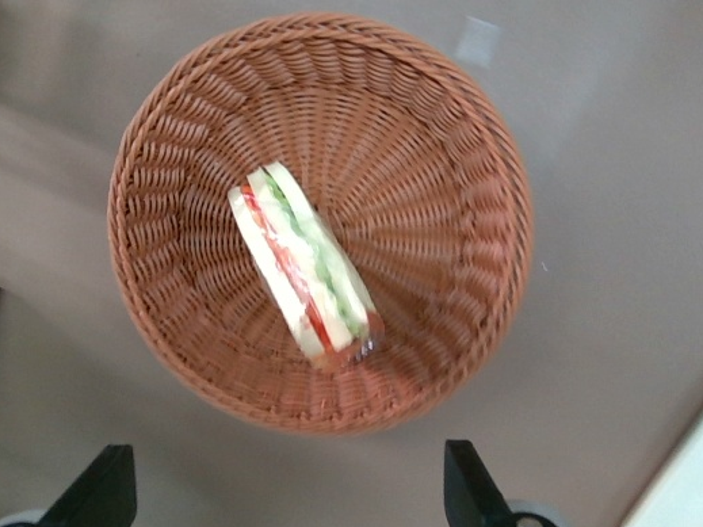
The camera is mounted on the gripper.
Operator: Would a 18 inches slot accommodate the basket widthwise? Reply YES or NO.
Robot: YES
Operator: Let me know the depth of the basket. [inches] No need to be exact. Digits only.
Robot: 15
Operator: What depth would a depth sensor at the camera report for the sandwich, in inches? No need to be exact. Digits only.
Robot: 13
